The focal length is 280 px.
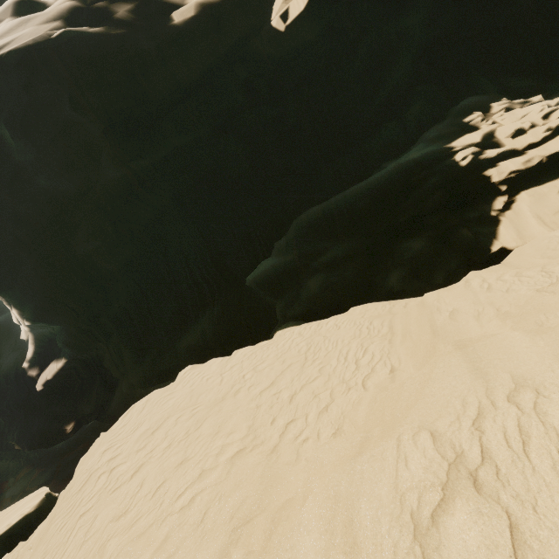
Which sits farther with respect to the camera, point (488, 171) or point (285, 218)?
point (285, 218)

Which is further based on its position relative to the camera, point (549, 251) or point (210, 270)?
point (210, 270)

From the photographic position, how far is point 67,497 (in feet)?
25.1

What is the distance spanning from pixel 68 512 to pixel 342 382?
7688mm

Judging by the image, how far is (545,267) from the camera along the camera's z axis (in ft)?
19.2

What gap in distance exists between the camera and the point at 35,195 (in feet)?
80.7

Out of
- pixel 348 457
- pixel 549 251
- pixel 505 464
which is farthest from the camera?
pixel 549 251

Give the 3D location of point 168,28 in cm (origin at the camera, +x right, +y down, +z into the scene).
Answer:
(-841, -1897, 2111)

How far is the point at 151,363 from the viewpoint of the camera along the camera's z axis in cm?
2616

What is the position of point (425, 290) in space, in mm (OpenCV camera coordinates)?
(6866, 512, 13117)

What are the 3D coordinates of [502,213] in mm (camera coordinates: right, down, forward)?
(9893, -2923, 12391)

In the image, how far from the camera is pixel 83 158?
22984mm

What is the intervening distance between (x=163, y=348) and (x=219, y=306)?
724 centimetres

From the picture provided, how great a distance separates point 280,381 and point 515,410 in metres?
6.88

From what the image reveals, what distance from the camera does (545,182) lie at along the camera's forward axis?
1205 cm

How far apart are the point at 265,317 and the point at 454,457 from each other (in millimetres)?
20980

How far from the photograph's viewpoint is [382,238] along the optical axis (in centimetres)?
1591

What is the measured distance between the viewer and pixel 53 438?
3262 cm

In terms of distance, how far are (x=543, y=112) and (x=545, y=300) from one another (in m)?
15.0

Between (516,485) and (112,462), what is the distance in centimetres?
972

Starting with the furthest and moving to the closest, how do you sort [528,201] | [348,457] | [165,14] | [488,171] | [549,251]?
[165,14] → [488,171] → [528,201] → [549,251] → [348,457]

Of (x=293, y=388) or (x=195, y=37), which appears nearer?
(x=293, y=388)

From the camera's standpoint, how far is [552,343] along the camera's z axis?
2.66 meters
